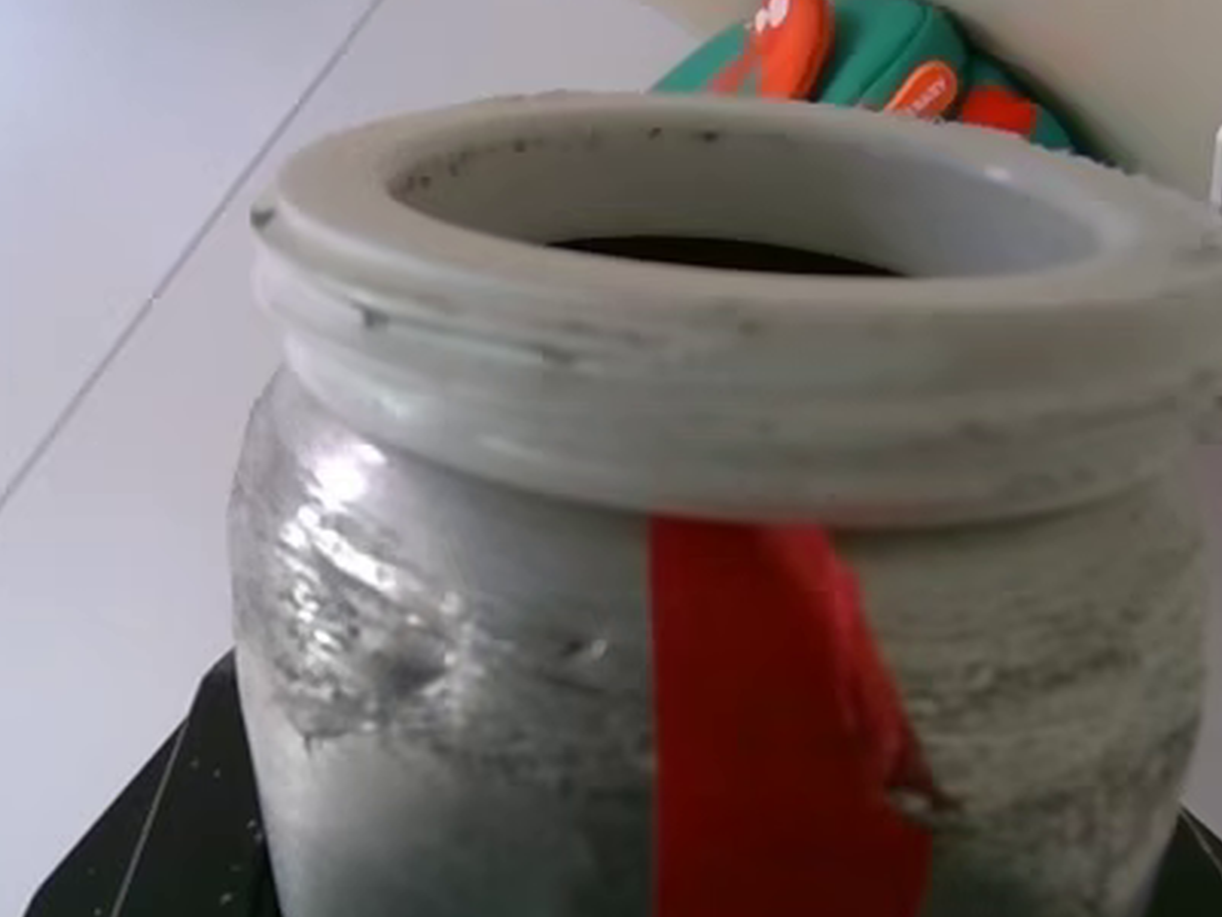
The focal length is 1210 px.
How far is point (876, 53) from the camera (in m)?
0.326
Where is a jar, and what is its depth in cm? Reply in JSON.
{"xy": [492, 351], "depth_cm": 5.2}
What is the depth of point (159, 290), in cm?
70.3
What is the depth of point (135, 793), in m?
0.069
